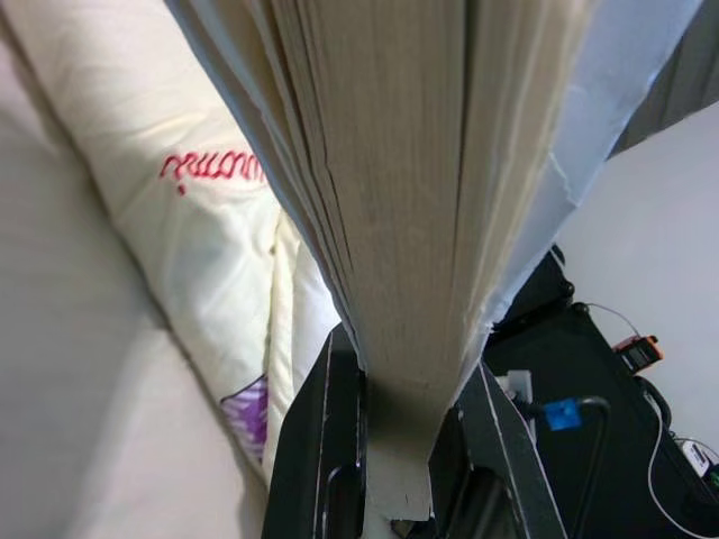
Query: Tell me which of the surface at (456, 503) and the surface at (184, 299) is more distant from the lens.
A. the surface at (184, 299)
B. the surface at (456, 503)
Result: A
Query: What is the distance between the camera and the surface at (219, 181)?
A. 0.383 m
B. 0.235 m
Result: A
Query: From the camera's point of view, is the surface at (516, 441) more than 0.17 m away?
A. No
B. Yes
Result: A
